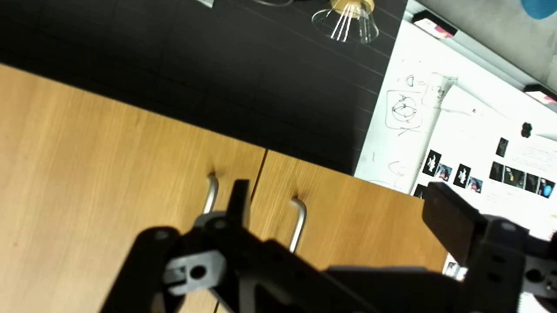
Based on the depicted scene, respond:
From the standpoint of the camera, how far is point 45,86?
28.3 cm

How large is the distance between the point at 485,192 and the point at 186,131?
1.335 m

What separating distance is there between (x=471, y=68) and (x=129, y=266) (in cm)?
136.0

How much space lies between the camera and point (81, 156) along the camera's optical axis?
0.982ft

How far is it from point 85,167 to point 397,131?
959 millimetres

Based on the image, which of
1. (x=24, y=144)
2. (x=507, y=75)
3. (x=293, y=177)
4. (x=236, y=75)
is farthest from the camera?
(x=507, y=75)

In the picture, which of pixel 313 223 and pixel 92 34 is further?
pixel 92 34

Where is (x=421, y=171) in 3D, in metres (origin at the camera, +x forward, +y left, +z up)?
(1.130, -0.503, -0.051)

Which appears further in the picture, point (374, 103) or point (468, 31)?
point (468, 31)

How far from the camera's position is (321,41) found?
0.736 meters

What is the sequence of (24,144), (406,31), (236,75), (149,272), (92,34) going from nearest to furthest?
1. (149,272)
2. (24,144)
3. (92,34)
4. (236,75)
5. (406,31)

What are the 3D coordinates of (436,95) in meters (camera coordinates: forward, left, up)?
(1.113, -0.549, 0.213)

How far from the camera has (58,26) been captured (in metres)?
0.545

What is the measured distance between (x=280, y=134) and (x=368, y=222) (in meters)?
0.341

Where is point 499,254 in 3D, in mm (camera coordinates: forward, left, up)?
(91, -63, -28)

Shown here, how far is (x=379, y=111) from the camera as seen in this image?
1.017m

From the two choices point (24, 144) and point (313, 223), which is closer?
point (24, 144)

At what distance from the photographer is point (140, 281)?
8.5 cm

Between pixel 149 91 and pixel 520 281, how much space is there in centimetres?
62.5

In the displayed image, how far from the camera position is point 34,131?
0.929 ft

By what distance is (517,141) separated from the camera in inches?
52.12

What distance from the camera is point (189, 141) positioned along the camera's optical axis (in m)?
0.335

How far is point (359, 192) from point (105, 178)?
29.6 centimetres
